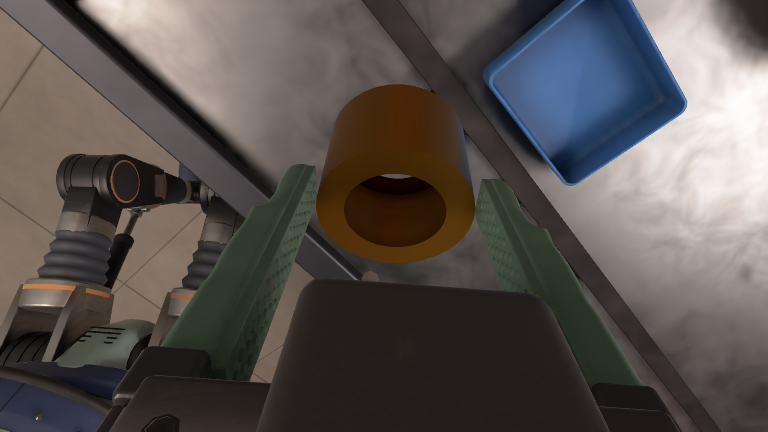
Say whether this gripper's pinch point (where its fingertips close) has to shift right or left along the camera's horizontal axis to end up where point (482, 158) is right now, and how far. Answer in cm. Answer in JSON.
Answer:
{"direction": "right", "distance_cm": 9.6}

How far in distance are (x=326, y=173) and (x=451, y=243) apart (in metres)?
0.066

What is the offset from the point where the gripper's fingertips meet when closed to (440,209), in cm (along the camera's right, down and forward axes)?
(2.4, 0.7, 4.4)

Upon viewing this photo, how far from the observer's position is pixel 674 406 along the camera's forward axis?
0.601 meters

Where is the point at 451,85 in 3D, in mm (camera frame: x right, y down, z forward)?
(63, -121, 378)

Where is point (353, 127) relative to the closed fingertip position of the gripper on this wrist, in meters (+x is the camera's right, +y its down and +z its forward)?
(-0.018, -0.027, 0.003)

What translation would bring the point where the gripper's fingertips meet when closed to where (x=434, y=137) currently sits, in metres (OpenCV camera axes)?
(0.015, -0.021, -0.006)

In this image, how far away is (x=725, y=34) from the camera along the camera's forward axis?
0.358 meters

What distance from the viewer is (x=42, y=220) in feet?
4.588

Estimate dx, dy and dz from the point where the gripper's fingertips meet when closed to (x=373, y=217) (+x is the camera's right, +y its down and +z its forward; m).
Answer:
(-0.011, 0.011, 0.050)

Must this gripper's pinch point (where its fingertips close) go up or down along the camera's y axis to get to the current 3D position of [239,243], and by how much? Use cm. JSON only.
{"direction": "down", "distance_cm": 1.8}

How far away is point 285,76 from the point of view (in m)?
0.386

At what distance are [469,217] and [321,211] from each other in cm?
6.4

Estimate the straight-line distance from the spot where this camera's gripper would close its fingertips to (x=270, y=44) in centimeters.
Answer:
27.4

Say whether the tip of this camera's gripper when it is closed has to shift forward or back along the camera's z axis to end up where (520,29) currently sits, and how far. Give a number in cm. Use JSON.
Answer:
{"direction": "forward", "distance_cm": 19.2}

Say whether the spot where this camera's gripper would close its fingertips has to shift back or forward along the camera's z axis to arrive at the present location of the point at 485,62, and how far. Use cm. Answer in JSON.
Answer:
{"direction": "forward", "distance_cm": 20.6}

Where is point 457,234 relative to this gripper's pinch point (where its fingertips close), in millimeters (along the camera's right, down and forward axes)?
(27, 19, 14)

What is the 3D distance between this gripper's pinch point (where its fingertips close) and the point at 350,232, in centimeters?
3.2

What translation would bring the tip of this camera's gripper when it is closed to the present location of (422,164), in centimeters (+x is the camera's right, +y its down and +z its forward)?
(0.9, -0.9, -1.3)

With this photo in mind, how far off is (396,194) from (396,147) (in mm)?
84
